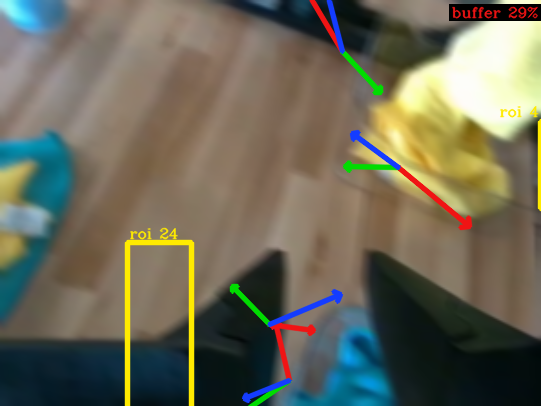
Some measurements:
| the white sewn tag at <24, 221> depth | 28.5 cm |
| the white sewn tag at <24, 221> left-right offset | Left by 22.6 cm |
